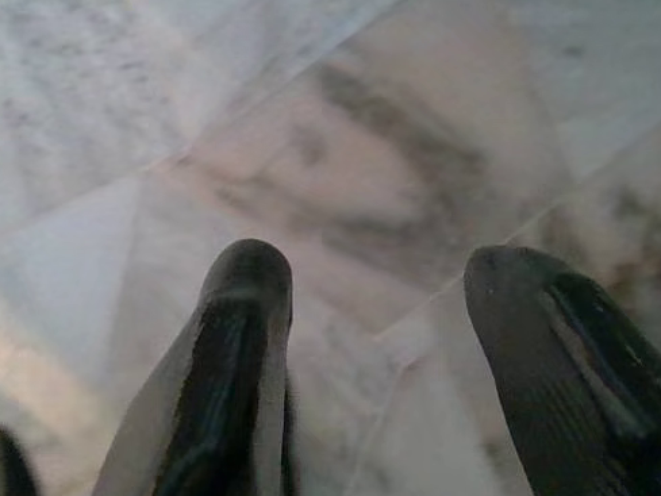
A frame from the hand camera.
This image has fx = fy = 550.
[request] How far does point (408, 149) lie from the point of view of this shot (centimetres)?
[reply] That's 66.4 cm.
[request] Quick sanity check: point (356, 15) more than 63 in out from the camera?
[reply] nope
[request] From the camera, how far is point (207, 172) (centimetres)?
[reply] Around 65.5 cm.
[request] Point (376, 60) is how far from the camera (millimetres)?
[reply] Depth: 666 mm.
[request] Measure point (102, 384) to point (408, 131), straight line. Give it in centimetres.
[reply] Close to 47.5 cm.
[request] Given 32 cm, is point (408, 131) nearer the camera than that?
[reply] nope
